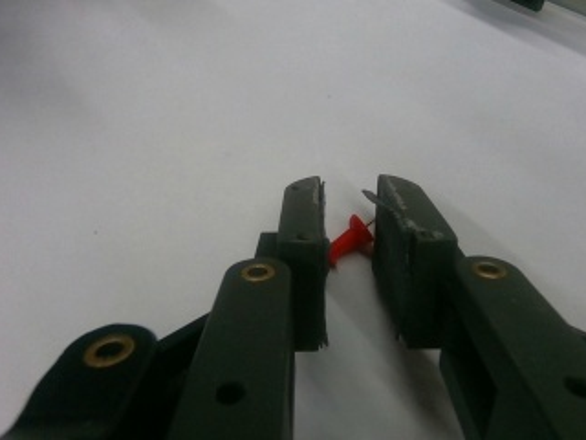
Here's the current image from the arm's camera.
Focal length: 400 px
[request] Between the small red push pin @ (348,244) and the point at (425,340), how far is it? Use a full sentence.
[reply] In the real scene, the point at (425,340) and the small red push pin @ (348,244) are separated by 0.034 m, point to point.
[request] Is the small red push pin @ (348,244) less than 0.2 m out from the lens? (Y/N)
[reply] Y
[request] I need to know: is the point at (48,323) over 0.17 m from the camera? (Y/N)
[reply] N
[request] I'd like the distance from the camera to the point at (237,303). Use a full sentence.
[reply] From where the picture was taken, the point at (237,303) is about 0.064 m away.
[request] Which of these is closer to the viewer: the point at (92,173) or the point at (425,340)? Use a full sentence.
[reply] In the comparison between the point at (92,173) and the point at (425,340), the closer to the camera is the point at (425,340).
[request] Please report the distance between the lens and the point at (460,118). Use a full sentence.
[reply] Along the camera's viewing axis, the point at (460,118) is 0.121 m out.
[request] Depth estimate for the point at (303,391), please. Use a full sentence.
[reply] The z-distance from the camera to the point at (303,391) is 0.094 m.
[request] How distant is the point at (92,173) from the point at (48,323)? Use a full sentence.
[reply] Measured point to point, the point at (48,323) and the point at (92,173) are 0.054 m apart.
